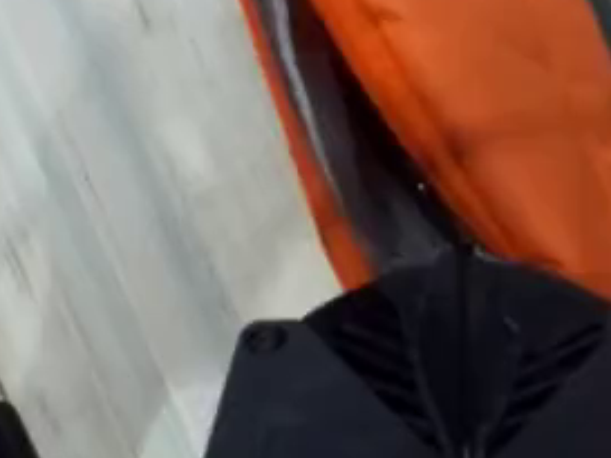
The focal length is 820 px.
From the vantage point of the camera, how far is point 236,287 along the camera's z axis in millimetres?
338

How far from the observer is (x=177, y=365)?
365mm

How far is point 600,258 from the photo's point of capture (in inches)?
7.86

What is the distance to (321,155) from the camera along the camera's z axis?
0.654 feet

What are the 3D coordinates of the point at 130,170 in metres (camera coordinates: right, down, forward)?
(-0.069, -0.024, 0.354)

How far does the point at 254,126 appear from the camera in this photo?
315 mm

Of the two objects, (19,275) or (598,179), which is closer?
(598,179)

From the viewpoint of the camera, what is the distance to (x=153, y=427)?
38.2 cm

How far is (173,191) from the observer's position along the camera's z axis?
1.128ft

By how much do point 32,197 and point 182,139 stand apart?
0.298ft

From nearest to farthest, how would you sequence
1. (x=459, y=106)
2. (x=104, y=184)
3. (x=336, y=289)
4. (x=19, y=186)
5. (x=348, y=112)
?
1. (x=459, y=106)
2. (x=348, y=112)
3. (x=336, y=289)
4. (x=104, y=184)
5. (x=19, y=186)

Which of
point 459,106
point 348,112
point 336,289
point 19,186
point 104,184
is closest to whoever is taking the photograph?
point 459,106

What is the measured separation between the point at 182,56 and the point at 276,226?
0.074 m

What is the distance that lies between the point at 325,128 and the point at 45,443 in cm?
29.3

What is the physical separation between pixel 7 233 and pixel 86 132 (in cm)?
7.2

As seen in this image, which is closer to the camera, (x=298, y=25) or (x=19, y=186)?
(x=298, y=25)

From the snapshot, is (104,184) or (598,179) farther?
(104,184)

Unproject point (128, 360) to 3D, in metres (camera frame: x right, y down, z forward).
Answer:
(-0.075, 0.058, 0.380)

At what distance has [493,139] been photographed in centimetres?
17.5

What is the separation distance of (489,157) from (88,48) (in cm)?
22.0

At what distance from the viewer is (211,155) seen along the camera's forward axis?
0.329m

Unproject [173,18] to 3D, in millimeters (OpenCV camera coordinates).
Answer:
(-49, -80, 324)

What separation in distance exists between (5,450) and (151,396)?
0.094m
